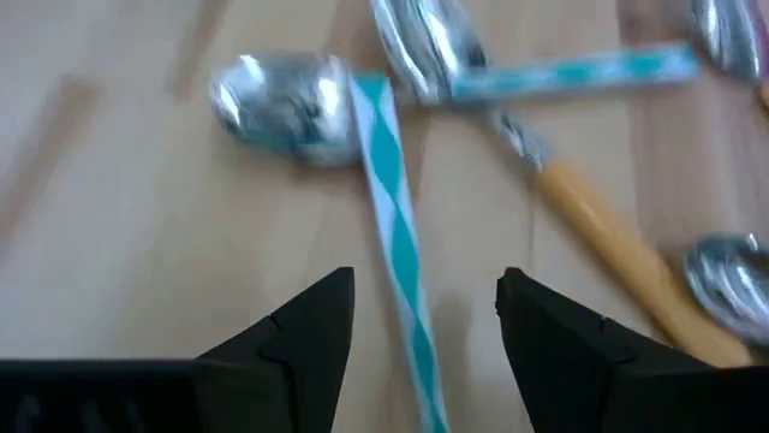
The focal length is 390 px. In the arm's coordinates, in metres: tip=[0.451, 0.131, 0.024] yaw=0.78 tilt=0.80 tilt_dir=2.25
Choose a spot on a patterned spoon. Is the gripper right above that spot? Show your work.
Patterned spoon: at (391, 217)
Going straight down, the gripper lands at: (418, 292)
Gap right in the picture ≈ -0.009 m
Gap up in the picture ≈ 0.023 m
Picture right, in the arm's axes = (cos(yaw), sin(yaw)) = (cos(0.78), sin(0.78)) = (0.711, 0.703)
Picture up, in the arm's axes = (-sin(yaw), cos(yaw)) = (-0.703, 0.711)
Move = gap right · picture right + gap up · picture up = -0.009 · (0.711, 0.703) + 0.023 · (-0.703, 0.711) = (-0.023, 0.010) m
Target = tip + move = (0.451, 0.131) + (-0.023, 0.010) = (0.428, 0.141) m
Distance to move = √((-0.023)² + 0.010²) = 0.025 m
Lined up (within 0.02 m)? 0.025 ≥ 0.02, so no
